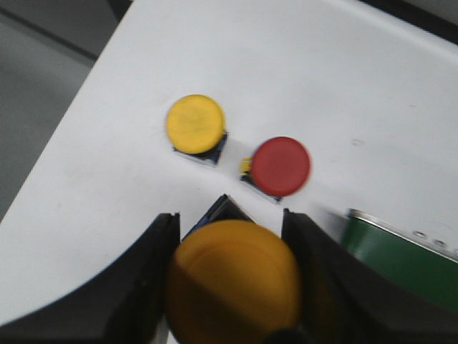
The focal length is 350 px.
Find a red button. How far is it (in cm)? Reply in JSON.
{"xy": [280, 161], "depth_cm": 21.5}
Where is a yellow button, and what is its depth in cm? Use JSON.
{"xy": [195, 117], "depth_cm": 21.8}
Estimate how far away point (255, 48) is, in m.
0.31
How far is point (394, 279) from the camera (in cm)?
20.9
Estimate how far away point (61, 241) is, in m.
0.28
